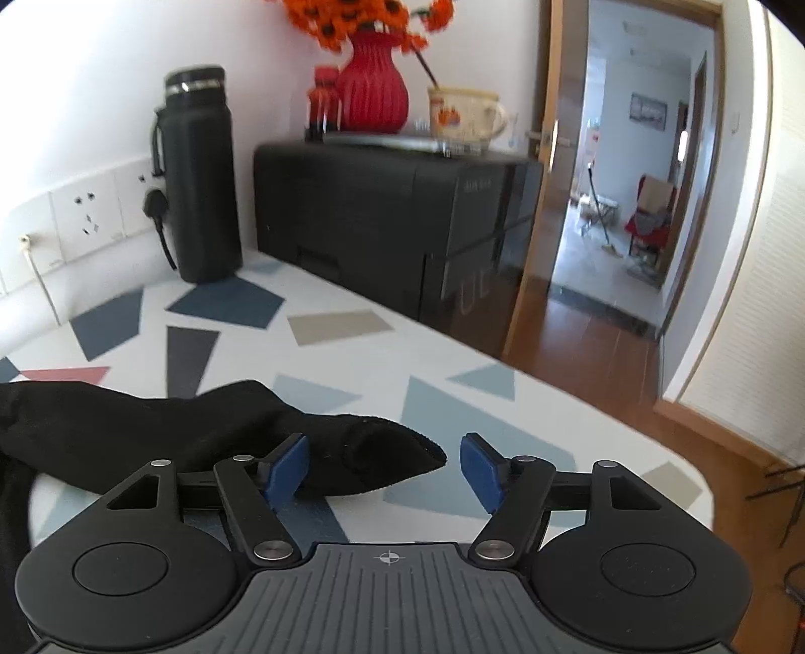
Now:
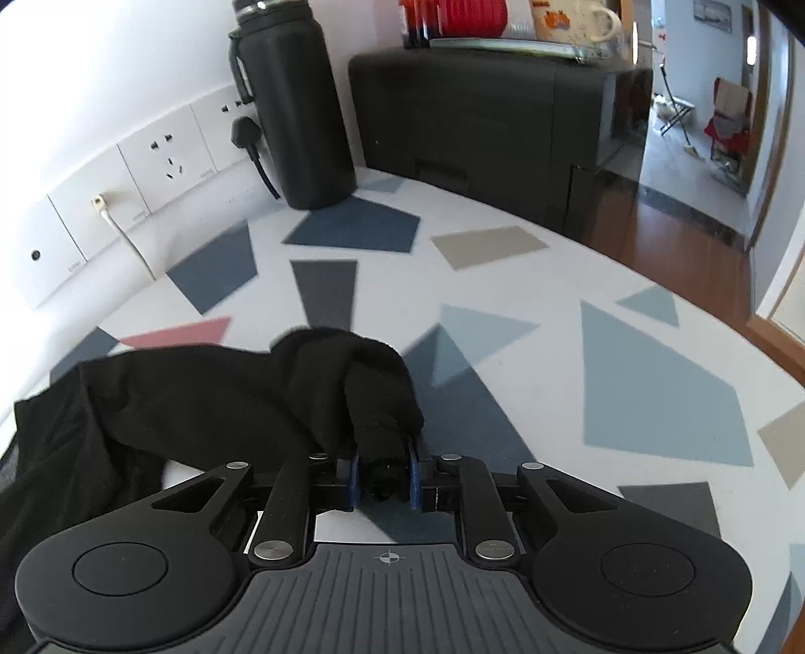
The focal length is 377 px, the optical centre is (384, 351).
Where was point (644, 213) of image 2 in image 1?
[553, 310]
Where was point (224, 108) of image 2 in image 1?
[141, 178]
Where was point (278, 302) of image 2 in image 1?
[149, 359]
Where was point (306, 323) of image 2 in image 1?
[165, 379]
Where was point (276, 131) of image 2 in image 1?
[179, 206]
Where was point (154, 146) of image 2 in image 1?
[77, 201]
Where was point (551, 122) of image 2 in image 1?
[409, 213]
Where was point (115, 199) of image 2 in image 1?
[38, 243]
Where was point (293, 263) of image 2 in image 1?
[169, 328]
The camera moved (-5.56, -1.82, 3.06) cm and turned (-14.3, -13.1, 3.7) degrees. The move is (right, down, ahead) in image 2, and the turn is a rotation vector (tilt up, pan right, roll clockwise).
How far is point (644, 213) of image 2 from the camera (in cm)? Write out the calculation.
Match in image 1: (553, 310)
Lens distortion: too large to triangulate
Depth by eye ≈ 157.7 cm
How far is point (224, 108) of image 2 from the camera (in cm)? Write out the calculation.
Match in image 1: (141, 178)
Lens distortion: too large to triangulate
Depth by eye ≈ 31.3 cm
